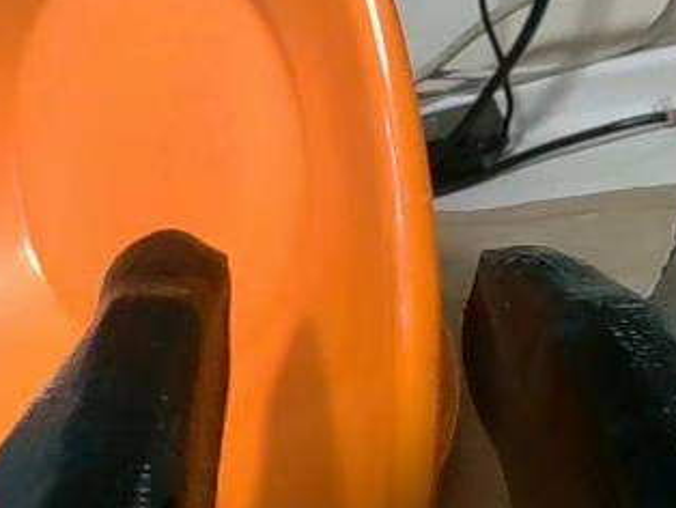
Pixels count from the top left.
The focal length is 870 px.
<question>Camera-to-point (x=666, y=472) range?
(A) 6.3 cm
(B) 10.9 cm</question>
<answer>(A) 6.3 cm</answer>
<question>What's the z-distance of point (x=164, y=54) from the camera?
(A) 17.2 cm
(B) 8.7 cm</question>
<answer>(A) 17.2 cm</answer>
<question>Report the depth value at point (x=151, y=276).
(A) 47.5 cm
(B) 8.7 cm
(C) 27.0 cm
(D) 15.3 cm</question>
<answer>(B) 8.7 cm</answer>
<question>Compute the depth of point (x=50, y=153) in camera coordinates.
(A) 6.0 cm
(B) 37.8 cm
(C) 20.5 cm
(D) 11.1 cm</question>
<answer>(C) 20.5 cm</answer>
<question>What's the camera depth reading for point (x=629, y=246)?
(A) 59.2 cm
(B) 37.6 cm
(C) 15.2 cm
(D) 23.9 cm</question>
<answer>(B) 37.6 cm</answer>
